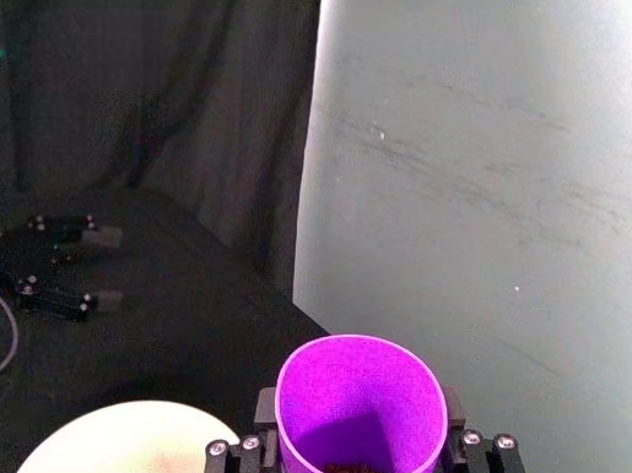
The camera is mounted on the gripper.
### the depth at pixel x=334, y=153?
I'd say 0.958 metres.

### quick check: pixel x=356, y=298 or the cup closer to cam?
The cup is in front.

